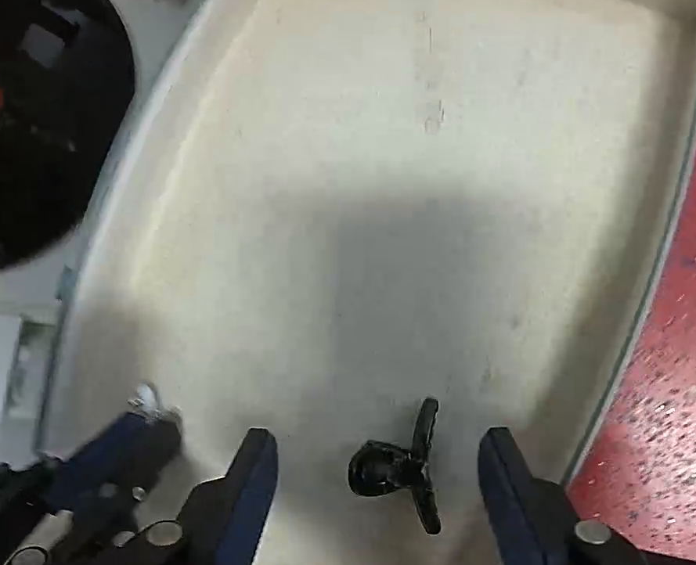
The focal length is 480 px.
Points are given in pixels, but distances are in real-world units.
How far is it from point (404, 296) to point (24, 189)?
72.7 centimetres

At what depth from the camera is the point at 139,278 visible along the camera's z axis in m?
0.223

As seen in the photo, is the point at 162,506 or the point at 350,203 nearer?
the point at 350,203

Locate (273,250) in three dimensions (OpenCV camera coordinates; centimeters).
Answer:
(-2.9, -1.3, 18.9)

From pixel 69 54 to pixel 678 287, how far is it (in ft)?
2.599

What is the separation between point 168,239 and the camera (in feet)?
0.712

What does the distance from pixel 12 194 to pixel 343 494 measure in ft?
2.382

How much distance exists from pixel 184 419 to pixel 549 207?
169 millimetres

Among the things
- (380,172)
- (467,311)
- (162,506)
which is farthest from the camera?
(162,506)

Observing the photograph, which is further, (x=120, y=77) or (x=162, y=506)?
(x=120, y=77)

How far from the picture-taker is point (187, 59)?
0.680 ft

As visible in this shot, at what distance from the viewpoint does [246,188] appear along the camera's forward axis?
20.0 cm

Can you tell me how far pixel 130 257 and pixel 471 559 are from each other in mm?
201

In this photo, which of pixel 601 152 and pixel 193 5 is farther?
pixel 193 5

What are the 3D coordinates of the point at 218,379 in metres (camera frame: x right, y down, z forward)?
(-0.054, 0.039, 0.192)

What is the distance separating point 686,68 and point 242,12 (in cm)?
20.7

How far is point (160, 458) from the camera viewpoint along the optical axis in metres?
0.173

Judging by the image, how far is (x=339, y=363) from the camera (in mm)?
169

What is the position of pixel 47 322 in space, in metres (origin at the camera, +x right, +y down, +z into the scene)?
(-0.566, 0.063, 0.779)

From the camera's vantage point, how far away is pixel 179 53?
20.2 centimetres

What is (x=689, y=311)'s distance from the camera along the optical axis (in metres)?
0.125

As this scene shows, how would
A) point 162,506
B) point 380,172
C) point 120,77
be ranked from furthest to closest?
point 120,77
point 162,506
point 380,172

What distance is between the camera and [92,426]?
8.91 inches
